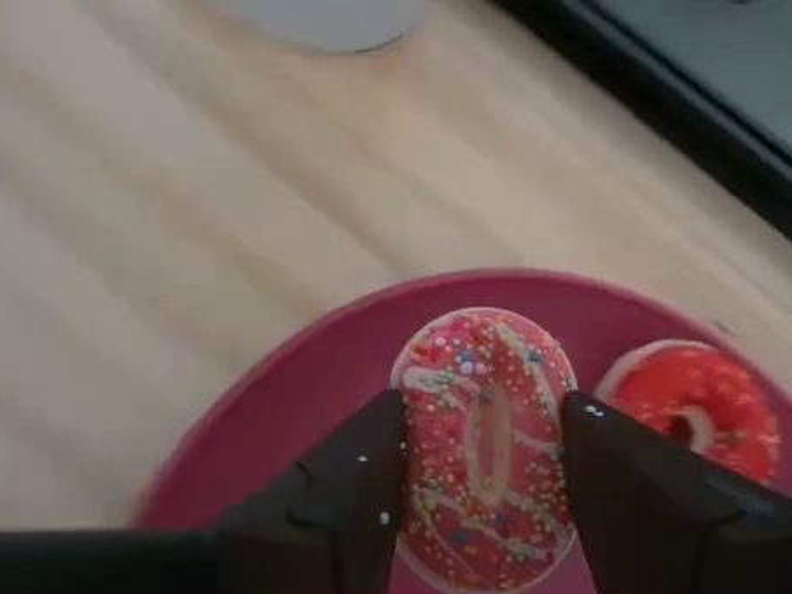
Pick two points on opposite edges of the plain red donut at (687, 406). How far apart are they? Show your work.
Actual span ≈ 4.7 cm
Opposite edges: (624, 355), (780, 441)
Apparent span = √((780 − 624)² + (441 − 355)²) = 178 px
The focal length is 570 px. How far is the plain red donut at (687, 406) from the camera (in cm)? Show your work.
Distance = focal length × actual span / apparent span = 570 × 4.7 / 178 = 15.1 cm
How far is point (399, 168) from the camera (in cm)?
18.6
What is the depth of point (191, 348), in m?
0.14
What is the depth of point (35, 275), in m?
0.14
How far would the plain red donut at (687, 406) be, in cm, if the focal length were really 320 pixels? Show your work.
Distance = focal length × actual span / apparent span = 320 × 4.7 / 178 = 8.4 cm
